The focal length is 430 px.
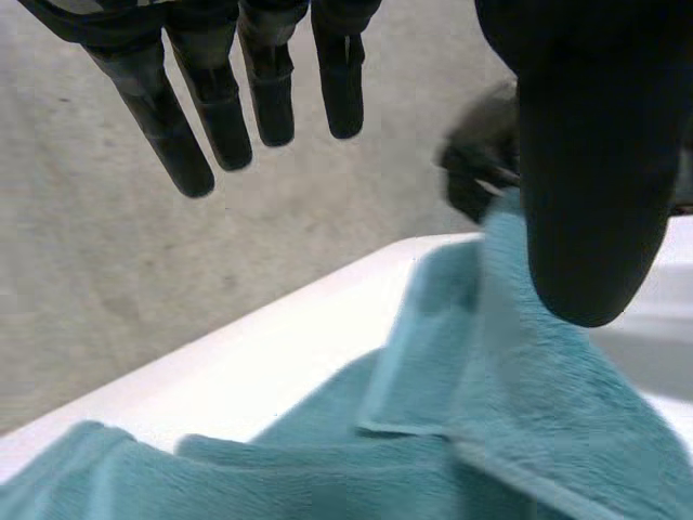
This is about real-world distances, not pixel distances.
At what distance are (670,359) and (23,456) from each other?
0.70 m

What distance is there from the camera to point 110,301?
666 millimetres

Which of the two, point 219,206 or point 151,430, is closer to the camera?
point 151,430

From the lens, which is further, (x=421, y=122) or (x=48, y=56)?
(x=421, y=122)

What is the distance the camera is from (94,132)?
655 mm

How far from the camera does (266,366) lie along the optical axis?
543 mm

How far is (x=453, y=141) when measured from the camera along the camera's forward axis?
1.191 ft

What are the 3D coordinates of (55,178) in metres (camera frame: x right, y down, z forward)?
(-0.432, -0.127, 0.624)

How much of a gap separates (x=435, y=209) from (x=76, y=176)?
80.3 cm

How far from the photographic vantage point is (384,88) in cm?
100.6

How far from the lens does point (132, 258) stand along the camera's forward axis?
0.69 m

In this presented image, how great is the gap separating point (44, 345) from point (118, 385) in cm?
11.7

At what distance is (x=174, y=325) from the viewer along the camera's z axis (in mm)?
723

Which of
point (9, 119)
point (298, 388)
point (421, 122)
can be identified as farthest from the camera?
point (421, 122)

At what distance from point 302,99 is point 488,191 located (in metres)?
0.63

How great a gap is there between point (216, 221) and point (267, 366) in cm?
33.5

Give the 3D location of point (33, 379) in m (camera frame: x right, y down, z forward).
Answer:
(-0.452, 0.167, 0.606)

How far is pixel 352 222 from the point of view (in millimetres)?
951

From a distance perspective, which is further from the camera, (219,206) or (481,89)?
(481,89)

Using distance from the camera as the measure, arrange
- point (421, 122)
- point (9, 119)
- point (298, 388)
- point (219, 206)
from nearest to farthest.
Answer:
point (298, 388), point (9, 119), point (219, 206), point (421, 122)

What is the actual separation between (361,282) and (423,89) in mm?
585

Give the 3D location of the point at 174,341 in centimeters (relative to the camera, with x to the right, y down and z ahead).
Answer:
(-29.4, 13.3, 72.2)

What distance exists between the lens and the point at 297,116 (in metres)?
0.87
